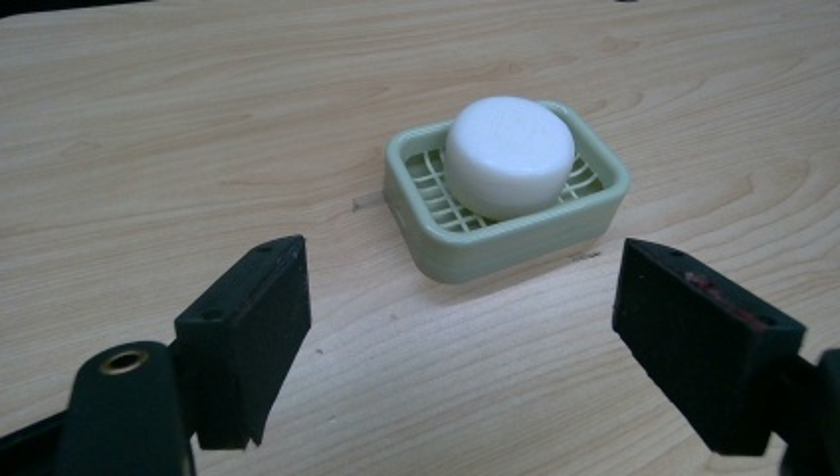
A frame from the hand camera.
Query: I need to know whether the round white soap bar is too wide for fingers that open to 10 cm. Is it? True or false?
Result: false
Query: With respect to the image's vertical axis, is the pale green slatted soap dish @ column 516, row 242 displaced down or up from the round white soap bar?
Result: down
